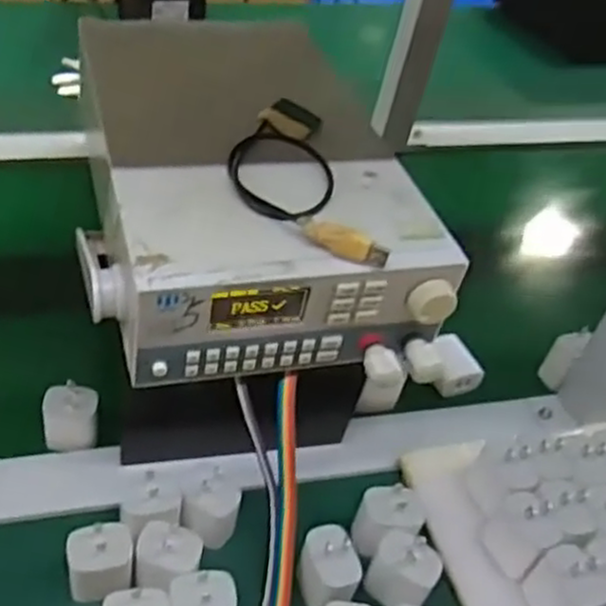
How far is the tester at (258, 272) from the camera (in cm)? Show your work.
Endpoints: (78, 255), (466, 255)
Real size ≈ 30.4 cm
Size in pixels = 466 - 78 = 388 px
Focal length ≈ 740 px
Depth = focal length · real size / size in pixels = 740 · 30.4 / 388 = 58.0 cm
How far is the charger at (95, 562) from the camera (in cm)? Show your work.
Endpoints: (96, 522), (96, 601)
Real size ≈ 5.2 cm
Size in pixels = 601 - 522 = 79 px
Depth = focal length · real size / size in pixels = 740 · 5.2 / 79 = 48.7 cm
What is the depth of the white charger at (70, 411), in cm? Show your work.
Endpoints: (70, 379), (70, 451)
Real size ≈ 5.6 cm
Size in pixels = 451 - 379 = 72 px
Depth = focal length · real size / size in pixels = 740 · 5.6 / 72 = 57.6 cm
